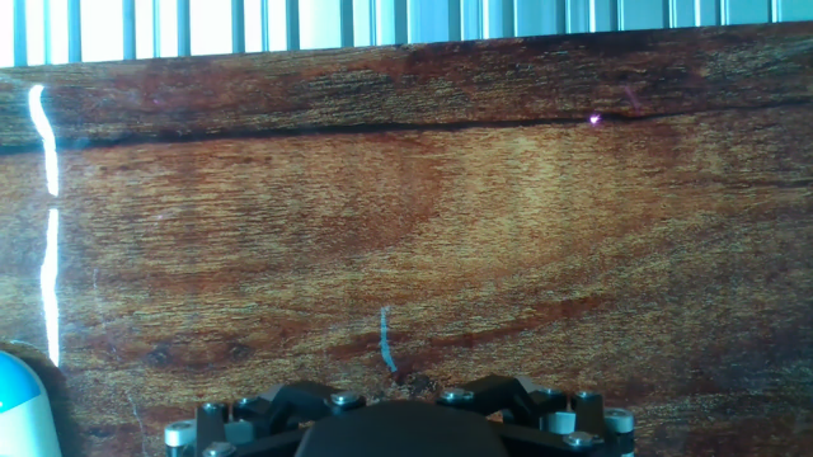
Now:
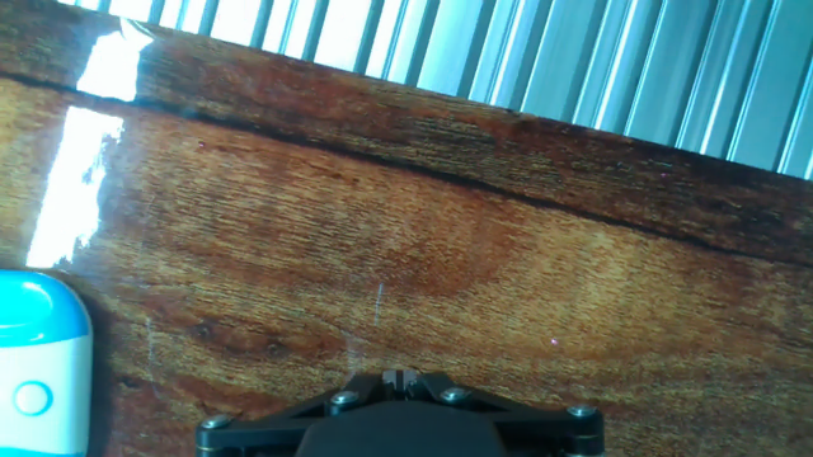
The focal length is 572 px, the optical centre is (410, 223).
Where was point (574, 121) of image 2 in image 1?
[463, 37]
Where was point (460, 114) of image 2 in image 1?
[351, 63]
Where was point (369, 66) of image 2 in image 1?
[247, 43]
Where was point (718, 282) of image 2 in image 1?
[648, 149]
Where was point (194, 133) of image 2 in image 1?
[93, 161]
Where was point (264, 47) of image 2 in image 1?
[138, 56]
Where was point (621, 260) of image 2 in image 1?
[549, 157]
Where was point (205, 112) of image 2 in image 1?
[98, 137]
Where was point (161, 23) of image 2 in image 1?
[29, 63]
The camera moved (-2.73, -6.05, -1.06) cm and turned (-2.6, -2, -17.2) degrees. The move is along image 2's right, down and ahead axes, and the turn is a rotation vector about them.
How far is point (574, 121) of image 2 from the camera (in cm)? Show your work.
In image 1: (463, 37)
Lens distortion: small
With the camera's turn undone = (463, 37) rotated by (2.6, 2, 17.2) degrees = (542, 35)
Shift in y = 35 - 121 = -86 px
Pixels from centre = 35 - 223 = -188 px
Depth = (focal length × move down - pixels from centre × move ahead) / shift = (572 × (-6.05) - (-188) × (-1.06)) / (-86) = (-3460.6 - 199.28) / (-86) = -3659.88 / (-86) = 42.6 cm
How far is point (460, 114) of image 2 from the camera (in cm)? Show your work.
In image 1: (351, 63)
Lens distortion: small
With the camera's turn undone = (351, 63) rotated by (2.6, 2, 17.2) degrees = (425, 28)
Shift in y = 28 - 114 = -86 px
Pixels from centre = 28 - 223 = -195 px
Depth = (focal length × move down - pixels from centre × move ahead) / shift = (572 × (-6.05) - (-195) × (-1.06)) / (-86) = (-3460.6 - 206.7) / (-86) = -3667.3 / (-86) = 42.6 cm
